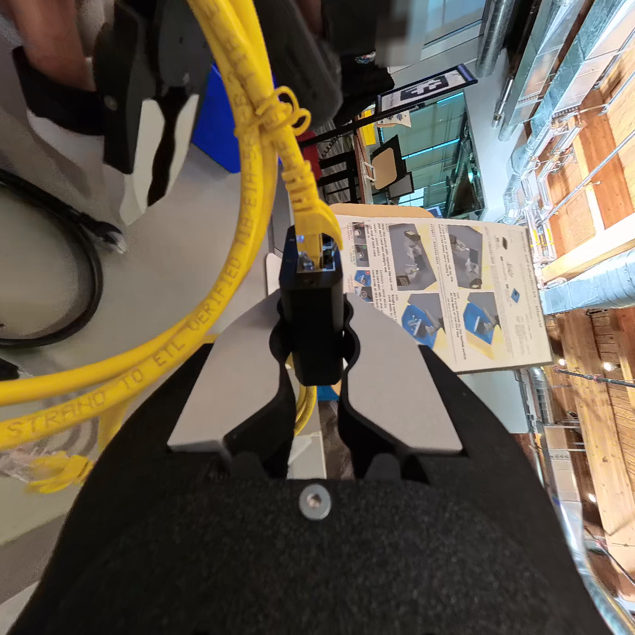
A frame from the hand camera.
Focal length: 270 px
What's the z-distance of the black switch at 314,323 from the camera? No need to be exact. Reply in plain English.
The camera is 0.1 m from the black switch at 314,323.
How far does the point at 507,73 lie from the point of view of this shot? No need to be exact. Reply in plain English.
Its depth is about 4.6 m.
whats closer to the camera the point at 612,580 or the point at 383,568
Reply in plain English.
The point at 383,568 is closer.
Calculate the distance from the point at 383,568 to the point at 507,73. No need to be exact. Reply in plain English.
My estimate is 7.1 m.
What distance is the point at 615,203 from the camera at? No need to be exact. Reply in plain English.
I'd estimate 3.1 m.
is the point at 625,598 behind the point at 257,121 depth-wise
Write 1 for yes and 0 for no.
1
